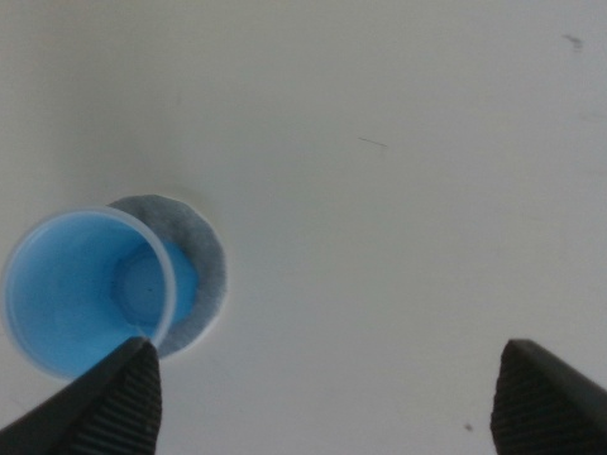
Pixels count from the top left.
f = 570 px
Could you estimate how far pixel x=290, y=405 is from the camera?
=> 0.294 m, roughly.
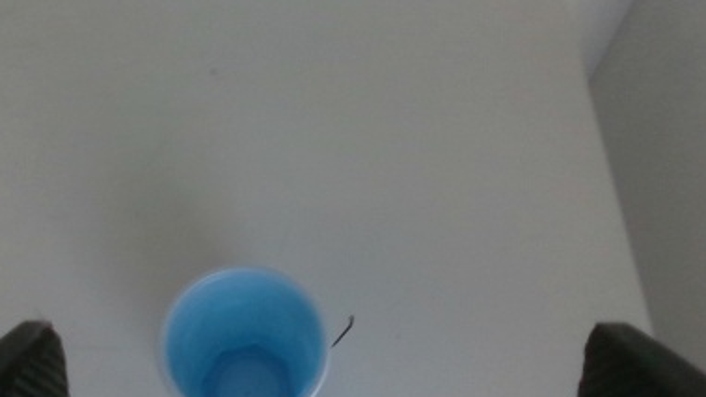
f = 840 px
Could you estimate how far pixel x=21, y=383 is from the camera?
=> 0.097 m, roughly.
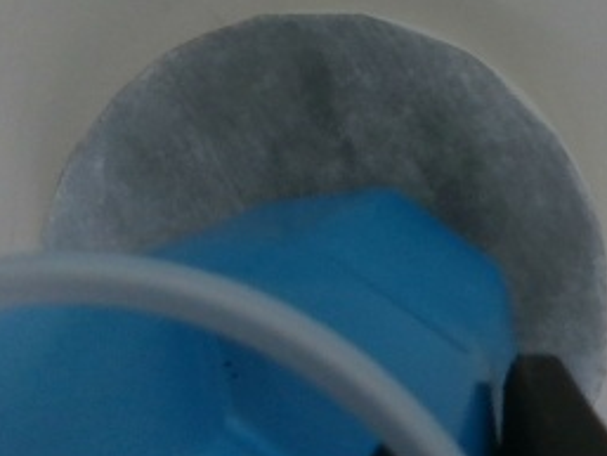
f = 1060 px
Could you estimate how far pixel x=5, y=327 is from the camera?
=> 0.165 m, roughly.
